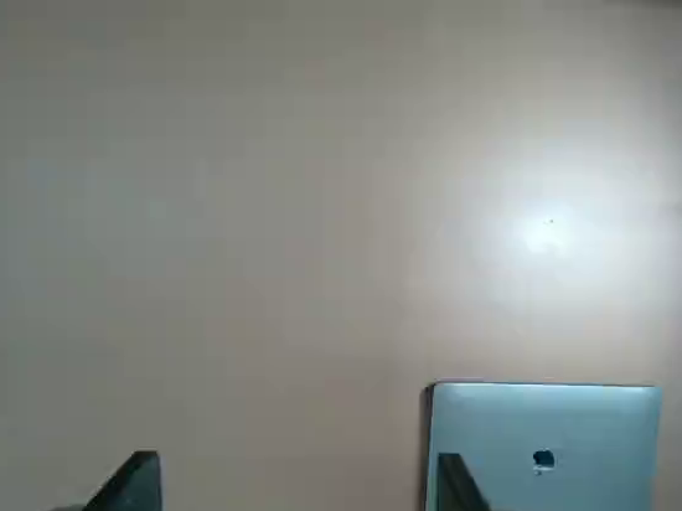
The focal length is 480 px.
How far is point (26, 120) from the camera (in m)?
0.577
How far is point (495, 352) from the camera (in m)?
0.621
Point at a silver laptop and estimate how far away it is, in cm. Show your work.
Position in the image: (561, 455)
Edges: (428, 458), (655, 463)
Span in the image = sqrt((655 - 428)^2 + (463 - 458)^2) = 227 px
True span: about 30.3 cm
Distance from the camera = focal length * true span / span in the image = 480 * 30.3 / 227 = 64.1 cm
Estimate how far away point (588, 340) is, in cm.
62.3
